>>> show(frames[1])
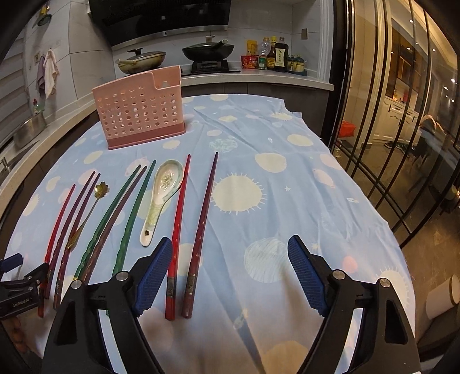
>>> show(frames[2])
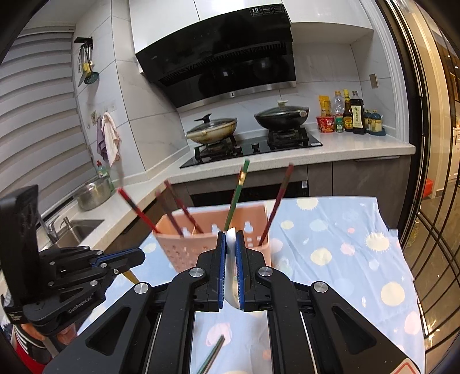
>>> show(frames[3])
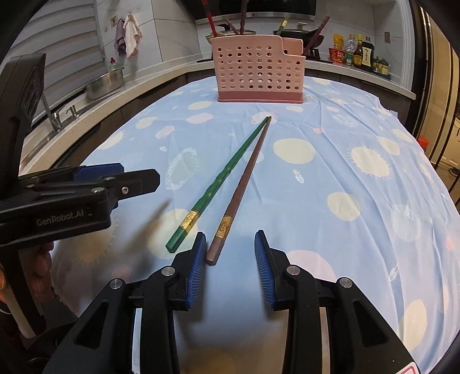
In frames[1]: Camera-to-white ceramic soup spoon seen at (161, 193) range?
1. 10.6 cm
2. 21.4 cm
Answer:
2
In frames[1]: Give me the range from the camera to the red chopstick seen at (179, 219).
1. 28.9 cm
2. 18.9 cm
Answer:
2
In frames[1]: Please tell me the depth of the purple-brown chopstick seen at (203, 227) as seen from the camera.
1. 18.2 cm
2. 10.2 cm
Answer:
1
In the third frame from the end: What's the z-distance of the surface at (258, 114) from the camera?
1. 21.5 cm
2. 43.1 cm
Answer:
2
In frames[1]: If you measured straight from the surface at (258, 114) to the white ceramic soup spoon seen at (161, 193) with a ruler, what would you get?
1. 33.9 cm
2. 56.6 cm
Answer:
1
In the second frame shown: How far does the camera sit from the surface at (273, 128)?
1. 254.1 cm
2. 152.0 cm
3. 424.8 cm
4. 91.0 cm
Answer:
4
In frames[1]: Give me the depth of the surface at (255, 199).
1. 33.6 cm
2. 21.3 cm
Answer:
2
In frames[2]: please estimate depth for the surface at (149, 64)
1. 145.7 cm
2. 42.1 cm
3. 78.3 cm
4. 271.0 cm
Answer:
3
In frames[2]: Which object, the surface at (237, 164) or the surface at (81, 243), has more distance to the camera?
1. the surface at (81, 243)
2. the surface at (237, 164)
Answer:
2
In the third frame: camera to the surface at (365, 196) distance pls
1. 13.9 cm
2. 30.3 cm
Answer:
1
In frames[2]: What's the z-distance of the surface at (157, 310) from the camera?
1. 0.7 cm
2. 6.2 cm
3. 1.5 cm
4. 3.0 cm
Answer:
2
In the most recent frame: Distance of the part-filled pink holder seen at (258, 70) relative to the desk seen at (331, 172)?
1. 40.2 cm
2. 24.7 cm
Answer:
2
